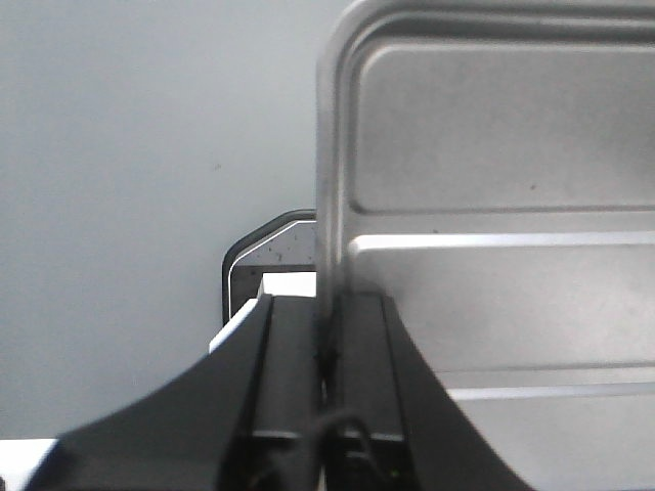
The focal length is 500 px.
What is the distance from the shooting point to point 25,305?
3.139 feet

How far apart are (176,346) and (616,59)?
43.60 inches

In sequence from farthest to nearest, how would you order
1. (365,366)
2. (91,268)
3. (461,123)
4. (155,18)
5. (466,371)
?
(155,18)
(91,268)
(466,371)
(461,123)
(365,366)

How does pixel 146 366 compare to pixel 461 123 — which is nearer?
pixel 461 123

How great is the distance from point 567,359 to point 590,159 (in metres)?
0.055

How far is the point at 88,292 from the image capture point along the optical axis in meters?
0.917

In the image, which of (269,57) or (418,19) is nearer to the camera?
(418,19)

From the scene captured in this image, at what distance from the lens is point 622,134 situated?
11.8 cm

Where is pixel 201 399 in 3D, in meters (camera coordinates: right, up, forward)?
(-0.017, -0.026, 0.075)

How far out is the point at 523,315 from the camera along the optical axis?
5.07 inches

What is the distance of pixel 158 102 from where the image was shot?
0.921m

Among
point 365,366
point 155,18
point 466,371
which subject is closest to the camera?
point 365,366

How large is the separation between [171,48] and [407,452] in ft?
3.834

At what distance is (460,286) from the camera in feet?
0.408

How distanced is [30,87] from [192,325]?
0.660m

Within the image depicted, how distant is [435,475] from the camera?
0.063m

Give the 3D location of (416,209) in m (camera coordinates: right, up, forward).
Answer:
(0.023, 0.003, 0.117)

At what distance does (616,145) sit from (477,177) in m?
0.034

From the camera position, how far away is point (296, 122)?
39.30 inches

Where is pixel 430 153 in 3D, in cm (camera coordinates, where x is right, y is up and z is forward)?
(2.5, 1.5, 11.3)

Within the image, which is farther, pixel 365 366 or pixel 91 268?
pixel 91 268

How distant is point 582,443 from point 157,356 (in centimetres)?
108.0

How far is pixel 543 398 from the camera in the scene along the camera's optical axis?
0.474ft
